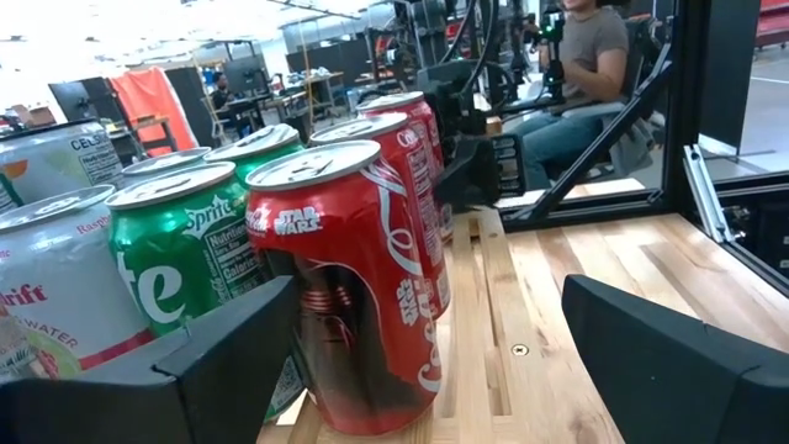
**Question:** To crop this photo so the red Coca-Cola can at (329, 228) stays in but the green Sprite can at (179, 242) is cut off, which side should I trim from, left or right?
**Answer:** Left

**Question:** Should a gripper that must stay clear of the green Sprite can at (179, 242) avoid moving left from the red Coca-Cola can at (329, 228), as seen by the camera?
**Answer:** Yes

